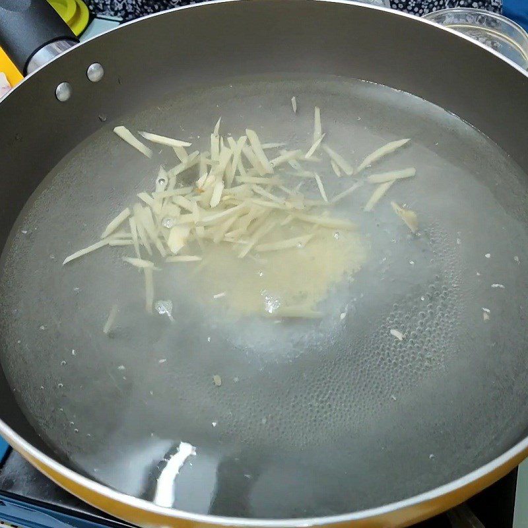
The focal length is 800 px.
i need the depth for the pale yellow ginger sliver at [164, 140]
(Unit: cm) 44.5 cm.
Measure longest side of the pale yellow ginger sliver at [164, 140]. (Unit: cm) 2.9 cm.
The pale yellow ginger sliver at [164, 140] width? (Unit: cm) Somewhere near 0.5 cm.
